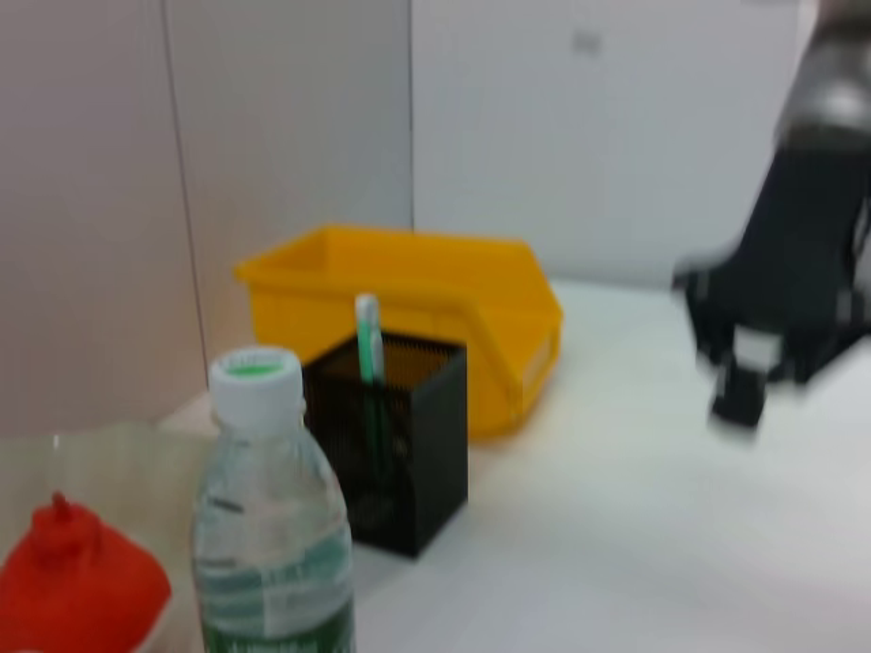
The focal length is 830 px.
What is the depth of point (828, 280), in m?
0.377
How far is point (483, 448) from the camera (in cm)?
58.7
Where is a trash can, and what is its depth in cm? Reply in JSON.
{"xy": [449, 293], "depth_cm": 54.5}
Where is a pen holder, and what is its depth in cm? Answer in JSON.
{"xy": [395, 436], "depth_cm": 44.1}
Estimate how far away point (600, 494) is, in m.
0.528
